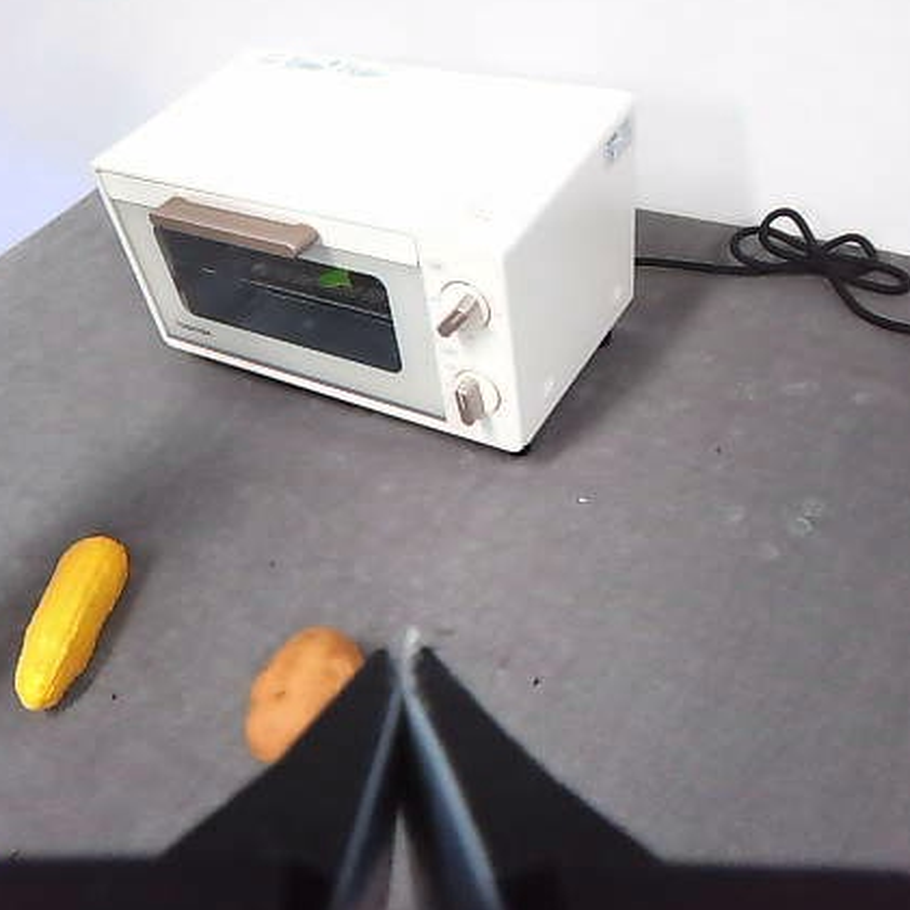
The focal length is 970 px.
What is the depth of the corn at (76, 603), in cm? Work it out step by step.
True span: about 12.7 cm
Edge pixels: (27, 708), (106, 540)
Span in pixels = sqrt((106 - 27)^2 + (708 - 540)^2) = 186 px
Depth = focal length * true span / span in pixels = 970 * 12.7 / 186 = 66.2 cm
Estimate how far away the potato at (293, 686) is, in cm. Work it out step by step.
True span: about 8.4 cm
Edge pixels: (246, 740), (341, 633)
Span in pixels = sqrt((341 - 246)^2 + (740 - 633)^2) = 143 px
Depth = focal length * true span / span in pixels = 970 * 8.4 / 143 = 57.0 cm
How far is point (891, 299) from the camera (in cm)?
80.5
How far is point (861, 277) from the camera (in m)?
0.829
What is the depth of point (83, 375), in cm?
89.8
